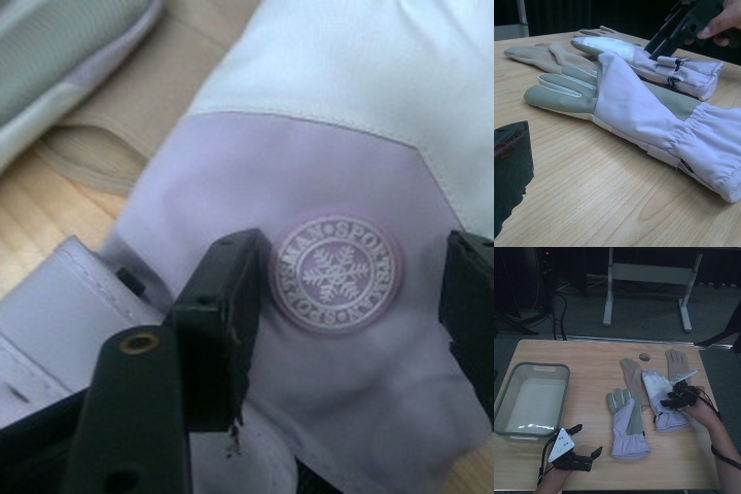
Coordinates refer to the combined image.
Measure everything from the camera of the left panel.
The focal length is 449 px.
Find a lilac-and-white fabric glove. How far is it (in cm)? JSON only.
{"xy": [387, 206], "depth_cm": 9.4}
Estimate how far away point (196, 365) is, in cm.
6.7
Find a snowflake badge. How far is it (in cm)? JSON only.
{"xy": [336, 272], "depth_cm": 9.2}
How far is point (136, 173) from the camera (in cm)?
13.7
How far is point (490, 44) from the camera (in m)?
0.12
